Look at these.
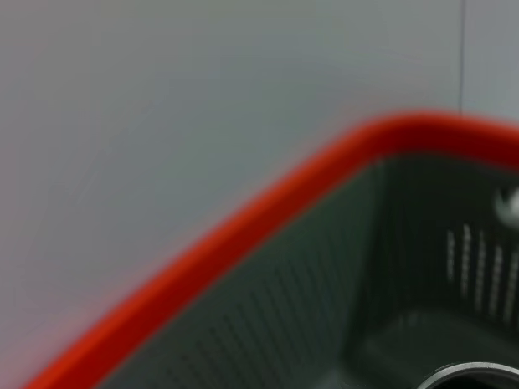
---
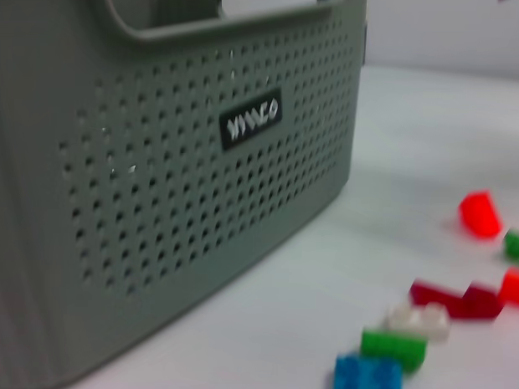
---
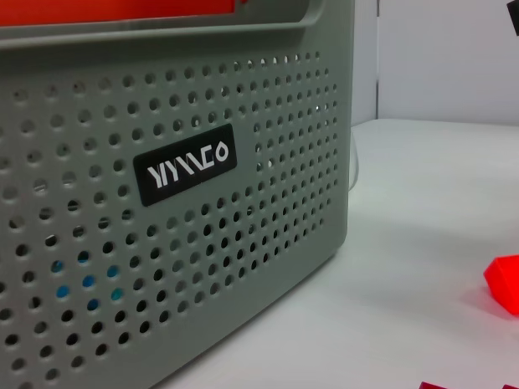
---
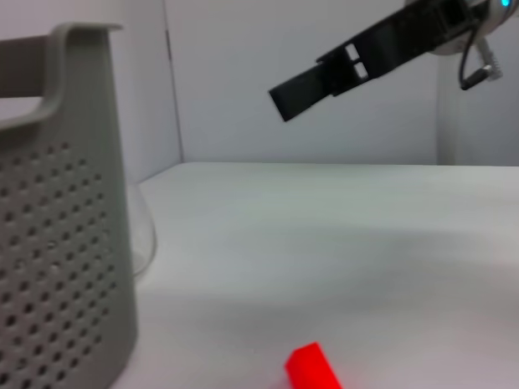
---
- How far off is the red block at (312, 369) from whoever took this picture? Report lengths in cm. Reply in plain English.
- Its depth is about 26.6cm.
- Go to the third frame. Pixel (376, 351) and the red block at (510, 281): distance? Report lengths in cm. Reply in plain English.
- About 9.1cm.
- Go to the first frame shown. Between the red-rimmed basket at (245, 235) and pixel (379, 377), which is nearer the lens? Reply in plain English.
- The red-rimmed basket at (245, 235) is closest.
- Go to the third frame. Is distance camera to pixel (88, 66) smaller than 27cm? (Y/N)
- Y
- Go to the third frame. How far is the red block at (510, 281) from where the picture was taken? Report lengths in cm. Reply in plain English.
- Roughly 28.8cm.
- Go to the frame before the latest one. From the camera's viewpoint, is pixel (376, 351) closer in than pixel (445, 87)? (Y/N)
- Y
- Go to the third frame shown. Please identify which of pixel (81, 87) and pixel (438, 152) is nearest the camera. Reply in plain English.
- Should be pixel (81, 87).
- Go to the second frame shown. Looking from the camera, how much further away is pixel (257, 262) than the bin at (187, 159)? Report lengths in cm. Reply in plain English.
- About 8.8cm further away.
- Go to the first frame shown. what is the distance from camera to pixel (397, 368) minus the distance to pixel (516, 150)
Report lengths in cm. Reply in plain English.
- About 9.6cm.
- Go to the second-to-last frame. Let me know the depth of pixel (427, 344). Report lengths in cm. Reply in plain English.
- It's 26.5cm away.
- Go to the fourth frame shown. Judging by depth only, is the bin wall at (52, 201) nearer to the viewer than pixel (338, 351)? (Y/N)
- Y
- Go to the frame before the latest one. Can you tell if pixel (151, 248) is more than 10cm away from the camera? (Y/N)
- Y
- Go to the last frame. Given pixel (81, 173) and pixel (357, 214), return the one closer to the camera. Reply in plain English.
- The nearer one is pixel (81, 173).
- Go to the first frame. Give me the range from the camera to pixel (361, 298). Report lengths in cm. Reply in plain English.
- The depth is 36.4cm.
